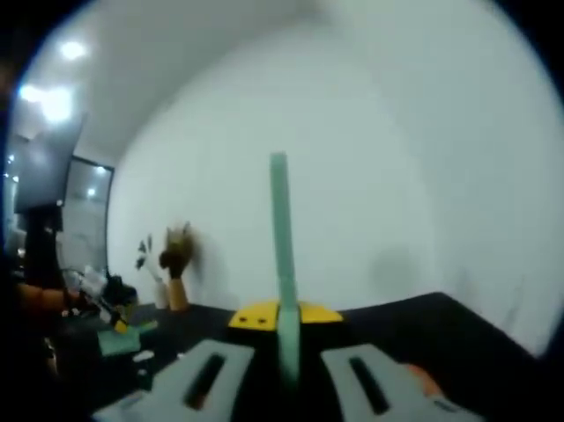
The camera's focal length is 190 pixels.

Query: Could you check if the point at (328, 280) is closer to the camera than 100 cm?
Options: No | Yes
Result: Yes
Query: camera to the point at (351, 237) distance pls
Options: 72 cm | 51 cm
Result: 51 cm
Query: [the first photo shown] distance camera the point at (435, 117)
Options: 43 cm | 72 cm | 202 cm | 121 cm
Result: 43 cm
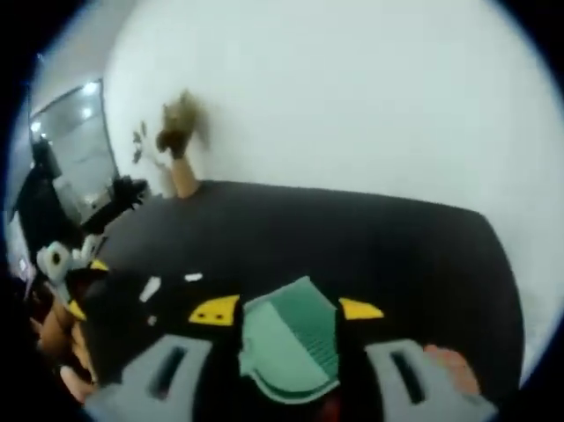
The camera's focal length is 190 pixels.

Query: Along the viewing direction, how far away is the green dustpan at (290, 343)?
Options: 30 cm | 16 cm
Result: 16 cm
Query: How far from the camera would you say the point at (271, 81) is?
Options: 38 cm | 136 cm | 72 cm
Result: 38 cm
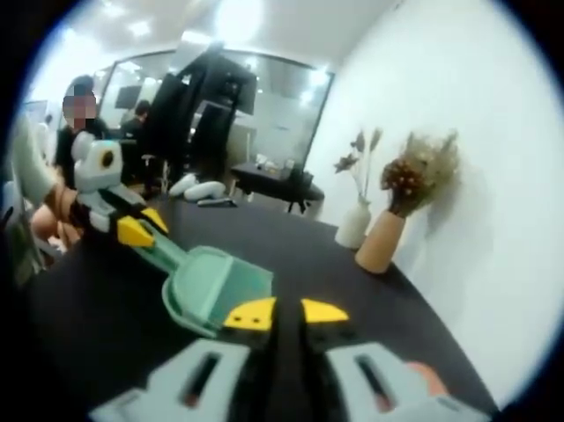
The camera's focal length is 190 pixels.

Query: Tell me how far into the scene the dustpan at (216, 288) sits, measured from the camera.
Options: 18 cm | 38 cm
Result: 18 cm
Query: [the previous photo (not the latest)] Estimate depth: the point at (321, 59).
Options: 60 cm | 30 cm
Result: 30 cm
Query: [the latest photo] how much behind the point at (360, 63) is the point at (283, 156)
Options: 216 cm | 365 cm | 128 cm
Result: 128 cm
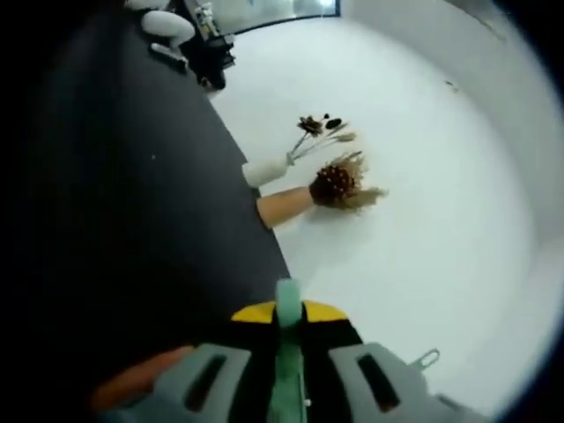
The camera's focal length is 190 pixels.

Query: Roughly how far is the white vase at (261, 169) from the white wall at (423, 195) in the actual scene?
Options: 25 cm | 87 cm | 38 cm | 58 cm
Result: 58 cm
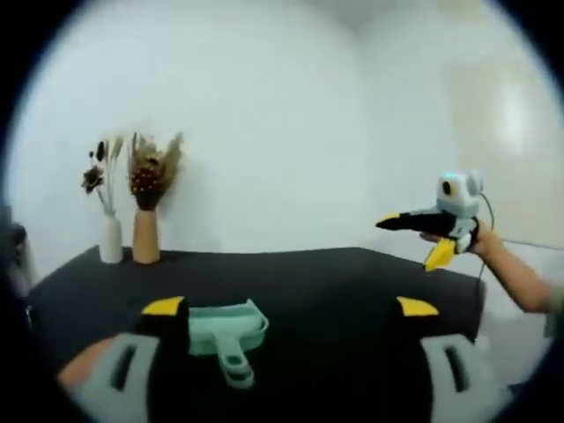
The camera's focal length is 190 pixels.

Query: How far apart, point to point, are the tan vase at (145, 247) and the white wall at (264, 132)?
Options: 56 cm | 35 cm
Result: 56 cm
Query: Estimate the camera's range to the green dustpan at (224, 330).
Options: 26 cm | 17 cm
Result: 17 cm
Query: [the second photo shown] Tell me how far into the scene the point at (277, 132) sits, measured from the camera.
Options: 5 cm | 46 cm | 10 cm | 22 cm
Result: 46 cm
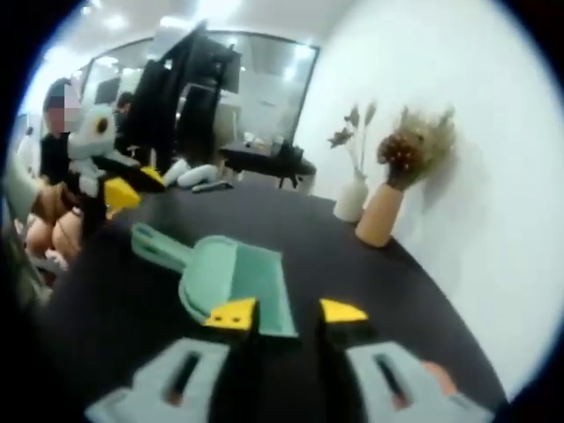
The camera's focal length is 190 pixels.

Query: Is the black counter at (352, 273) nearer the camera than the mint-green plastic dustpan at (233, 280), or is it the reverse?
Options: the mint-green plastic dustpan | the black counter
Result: the mint-green plastic dustpan
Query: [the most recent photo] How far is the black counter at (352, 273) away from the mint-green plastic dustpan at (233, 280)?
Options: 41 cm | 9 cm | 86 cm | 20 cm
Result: 20 cm
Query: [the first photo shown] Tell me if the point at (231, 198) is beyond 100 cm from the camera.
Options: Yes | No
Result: No
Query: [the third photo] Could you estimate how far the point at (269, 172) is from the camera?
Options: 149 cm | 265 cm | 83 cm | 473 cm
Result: 149 cm
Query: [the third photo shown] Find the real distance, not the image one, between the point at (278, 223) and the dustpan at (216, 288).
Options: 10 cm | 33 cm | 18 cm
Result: 33 cm
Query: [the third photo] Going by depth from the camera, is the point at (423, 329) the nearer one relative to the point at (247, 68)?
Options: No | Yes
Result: Yes
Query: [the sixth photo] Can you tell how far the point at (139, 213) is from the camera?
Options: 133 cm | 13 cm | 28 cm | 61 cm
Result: 28 cm
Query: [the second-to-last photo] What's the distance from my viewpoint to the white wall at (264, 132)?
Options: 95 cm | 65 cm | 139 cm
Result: 65 cm
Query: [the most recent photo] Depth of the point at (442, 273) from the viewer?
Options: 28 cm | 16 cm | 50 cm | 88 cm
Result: 28 cm
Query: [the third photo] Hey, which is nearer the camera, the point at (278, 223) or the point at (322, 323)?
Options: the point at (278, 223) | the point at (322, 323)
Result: the point at (322, 323)
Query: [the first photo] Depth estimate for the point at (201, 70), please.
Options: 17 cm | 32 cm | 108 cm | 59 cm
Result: 108 cm
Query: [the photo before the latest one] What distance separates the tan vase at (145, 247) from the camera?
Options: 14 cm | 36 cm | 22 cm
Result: 36 cm
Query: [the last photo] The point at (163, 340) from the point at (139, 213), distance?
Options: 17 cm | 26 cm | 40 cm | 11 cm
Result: 26 cm
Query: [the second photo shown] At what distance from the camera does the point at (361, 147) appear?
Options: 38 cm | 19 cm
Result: 38 cm
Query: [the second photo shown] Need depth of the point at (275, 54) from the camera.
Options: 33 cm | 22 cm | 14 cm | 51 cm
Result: 33 cm
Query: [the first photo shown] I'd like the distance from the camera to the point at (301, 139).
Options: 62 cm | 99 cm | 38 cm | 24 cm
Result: 62 cm
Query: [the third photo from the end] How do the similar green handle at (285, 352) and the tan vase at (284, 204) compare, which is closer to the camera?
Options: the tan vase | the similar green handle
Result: the similar green handle
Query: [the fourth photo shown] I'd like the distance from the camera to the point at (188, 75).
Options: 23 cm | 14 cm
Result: 23 cm
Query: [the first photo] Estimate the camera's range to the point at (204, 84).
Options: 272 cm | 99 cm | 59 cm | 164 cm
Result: 99 cm
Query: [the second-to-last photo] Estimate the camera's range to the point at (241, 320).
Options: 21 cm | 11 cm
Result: 21 cm
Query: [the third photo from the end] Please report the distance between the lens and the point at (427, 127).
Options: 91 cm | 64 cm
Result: 64 cm
